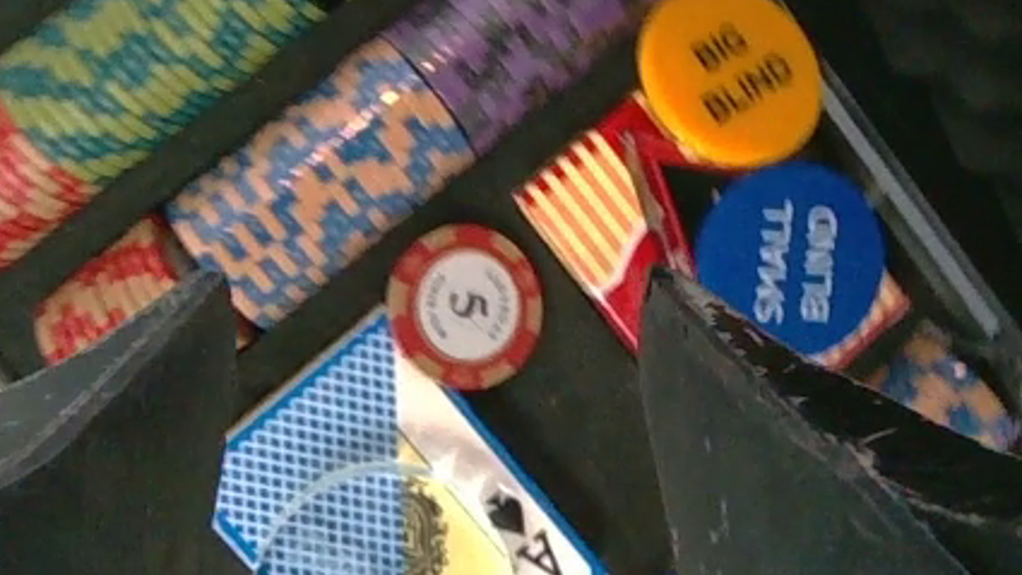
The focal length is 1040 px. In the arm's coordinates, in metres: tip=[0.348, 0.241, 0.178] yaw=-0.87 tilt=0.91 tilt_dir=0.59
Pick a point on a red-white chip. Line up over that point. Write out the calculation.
Red-white chip: pixel (462, 285)
Going straight down, the gripper lands at: (374, 248)
Gap right in the image ≈ 0.023 m
Gap up in the image ≈ -0.009 m
Image right, in the arm's axes = (cos(yaw), sin(yaw)) = (cos(-0.87), sin(-0.87)) = (0.645, -0.764)
Image up, in the arm's axes = (-sin(yaw), cos(yaw)) = (0.764, 0.645)
Move = gap right × image right + gap up × image up = 0.023 × (0.645, -0.764) + (-0.009) × (0.764, 0.645) = (0.008, -0.023) m
New position = tip + move = (0.348, 0.241) + (0.008, -0.023) = (0.356, 0.218) m
Length of the move = √(0.008² + (-0.023)²) = 0.024 m
Lined up to begin with (within 0.02 m)? 0.024 ≥ 0.02, so no
